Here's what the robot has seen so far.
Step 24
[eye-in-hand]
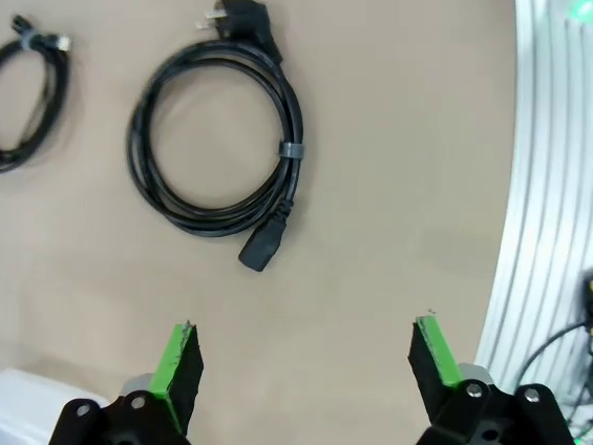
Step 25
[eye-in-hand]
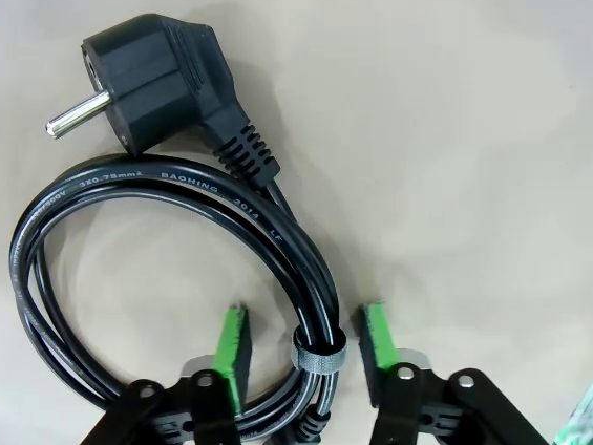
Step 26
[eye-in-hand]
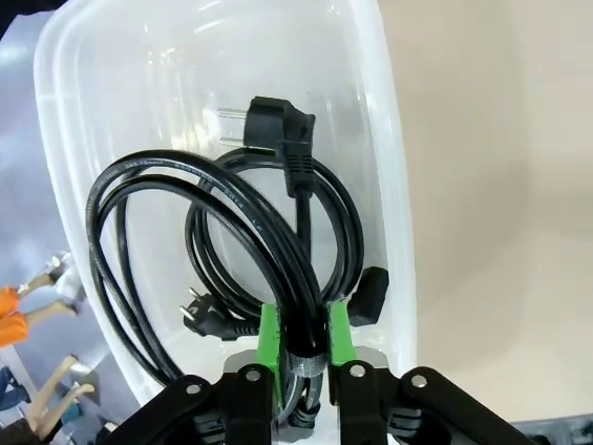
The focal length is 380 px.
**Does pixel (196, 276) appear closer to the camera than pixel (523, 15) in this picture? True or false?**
False.

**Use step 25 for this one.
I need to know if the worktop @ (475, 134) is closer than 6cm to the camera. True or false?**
False.

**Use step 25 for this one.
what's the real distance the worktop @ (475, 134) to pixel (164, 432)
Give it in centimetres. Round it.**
14cm.

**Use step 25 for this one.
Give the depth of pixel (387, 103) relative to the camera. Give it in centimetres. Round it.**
12cm.

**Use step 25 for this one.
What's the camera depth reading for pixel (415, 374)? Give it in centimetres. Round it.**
10cm.

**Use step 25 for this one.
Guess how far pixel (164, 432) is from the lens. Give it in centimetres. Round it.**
9cm.

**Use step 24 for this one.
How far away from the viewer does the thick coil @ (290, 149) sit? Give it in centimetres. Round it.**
27cm.

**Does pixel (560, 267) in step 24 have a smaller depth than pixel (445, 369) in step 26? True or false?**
False.

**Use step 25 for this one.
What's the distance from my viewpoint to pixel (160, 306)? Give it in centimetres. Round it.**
15cm.

